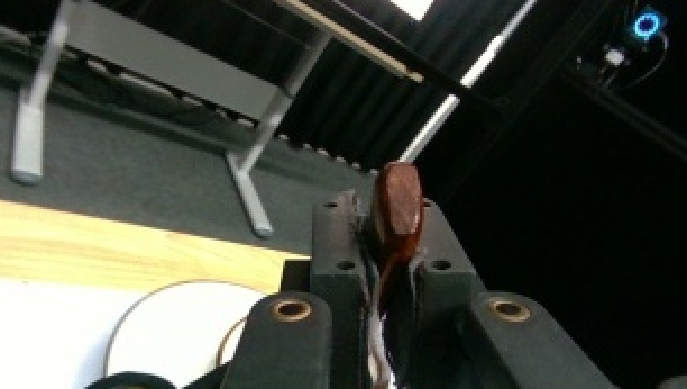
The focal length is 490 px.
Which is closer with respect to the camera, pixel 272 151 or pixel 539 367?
pixel 539 367

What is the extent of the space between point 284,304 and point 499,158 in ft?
5.07

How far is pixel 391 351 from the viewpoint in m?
0.09

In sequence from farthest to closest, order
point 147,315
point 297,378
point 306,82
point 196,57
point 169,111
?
point 306,82 > point 169,111 > point 196,57 > point 147,315 > point 297,378

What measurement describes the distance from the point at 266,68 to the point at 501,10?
1.28 metres

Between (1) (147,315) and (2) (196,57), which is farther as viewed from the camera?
(2) (196,57)

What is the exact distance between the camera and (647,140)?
1263 millimetres

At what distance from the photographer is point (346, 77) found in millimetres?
2430

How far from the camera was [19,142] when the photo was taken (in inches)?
51.30

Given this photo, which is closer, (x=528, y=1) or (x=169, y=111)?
(x=169, y=111)

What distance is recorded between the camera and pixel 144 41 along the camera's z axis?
1548 millimetres

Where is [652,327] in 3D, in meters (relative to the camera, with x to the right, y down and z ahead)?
(0.714, 0.307, 1.133)

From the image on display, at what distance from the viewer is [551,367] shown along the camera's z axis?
0.06m

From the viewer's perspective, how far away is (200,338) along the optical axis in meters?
0.31

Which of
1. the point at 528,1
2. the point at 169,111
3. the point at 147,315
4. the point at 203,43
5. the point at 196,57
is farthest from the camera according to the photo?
the point at 528,1

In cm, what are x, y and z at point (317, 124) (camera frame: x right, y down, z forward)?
(-13.5, -35.7, 254.1)

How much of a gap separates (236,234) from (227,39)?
0.79 metres

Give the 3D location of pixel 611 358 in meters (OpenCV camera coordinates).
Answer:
(0.644, 0.394, 1.169)

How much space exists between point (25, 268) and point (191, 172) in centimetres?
152.7

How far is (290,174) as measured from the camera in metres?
2.27

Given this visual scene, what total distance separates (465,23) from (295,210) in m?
1.33

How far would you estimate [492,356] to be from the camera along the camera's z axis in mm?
64

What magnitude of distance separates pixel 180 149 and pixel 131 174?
34.1cm
